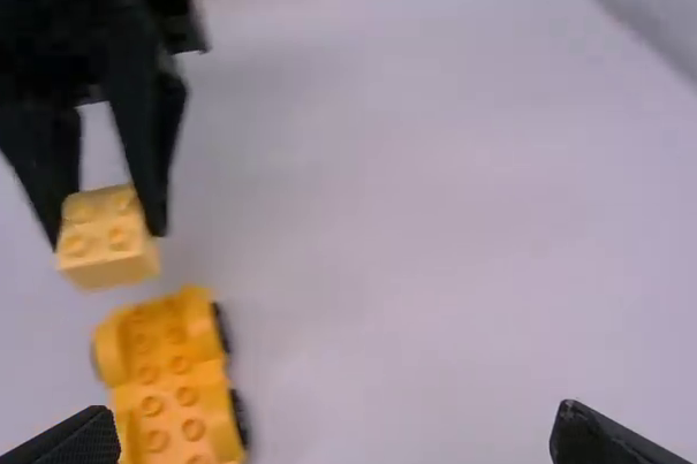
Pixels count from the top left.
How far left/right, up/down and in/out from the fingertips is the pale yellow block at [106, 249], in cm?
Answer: 8.5 cm left, 0.4 cm up, 8.3 cm forward.
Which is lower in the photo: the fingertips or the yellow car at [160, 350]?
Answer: The fingertips.
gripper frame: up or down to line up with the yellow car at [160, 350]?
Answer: Down.
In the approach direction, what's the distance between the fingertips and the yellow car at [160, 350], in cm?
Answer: 10.5 cm.
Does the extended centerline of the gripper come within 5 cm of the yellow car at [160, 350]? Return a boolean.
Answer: False
